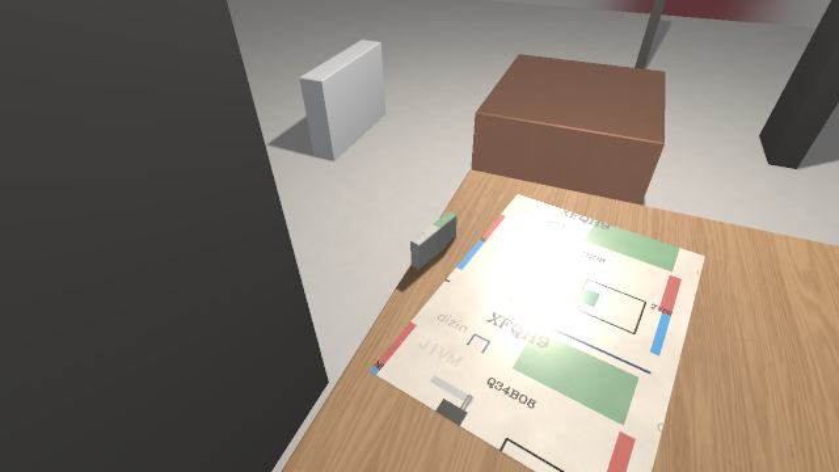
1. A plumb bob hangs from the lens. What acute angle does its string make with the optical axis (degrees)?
50°
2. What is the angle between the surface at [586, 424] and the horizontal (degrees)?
0°
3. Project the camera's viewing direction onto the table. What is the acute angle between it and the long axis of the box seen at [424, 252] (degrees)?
41°
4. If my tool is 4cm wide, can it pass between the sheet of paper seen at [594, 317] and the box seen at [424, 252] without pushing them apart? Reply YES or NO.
NO
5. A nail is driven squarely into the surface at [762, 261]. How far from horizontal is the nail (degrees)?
90°
